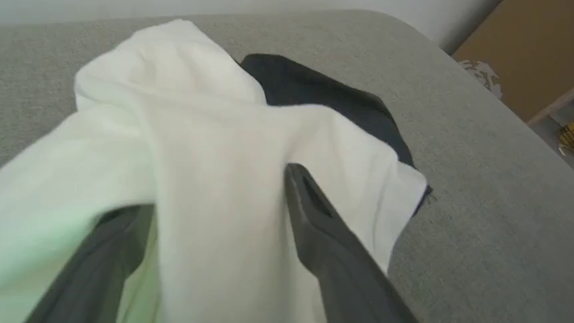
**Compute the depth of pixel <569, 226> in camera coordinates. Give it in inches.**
Roughly 12.9 inches from the viewpoint.

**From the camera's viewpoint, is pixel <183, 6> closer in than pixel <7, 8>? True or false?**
False.

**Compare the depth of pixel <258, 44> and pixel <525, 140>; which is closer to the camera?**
Closer: pixel <258, 44>

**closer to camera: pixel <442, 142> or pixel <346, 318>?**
Pixel <346, 318> is closer.

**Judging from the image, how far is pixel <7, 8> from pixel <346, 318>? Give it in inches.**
Around 18.4 inches.

